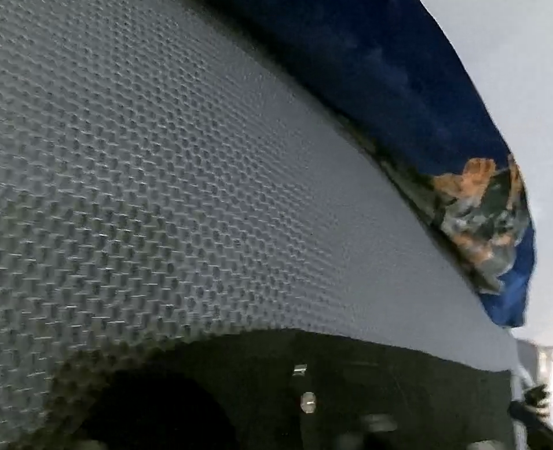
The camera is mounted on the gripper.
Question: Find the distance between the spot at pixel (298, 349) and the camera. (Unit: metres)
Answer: 0.145 m

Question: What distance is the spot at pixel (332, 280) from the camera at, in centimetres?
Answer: 19.1 cm

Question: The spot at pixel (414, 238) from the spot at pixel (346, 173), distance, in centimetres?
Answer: 11.9 cm

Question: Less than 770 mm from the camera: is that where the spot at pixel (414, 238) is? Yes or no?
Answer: yes

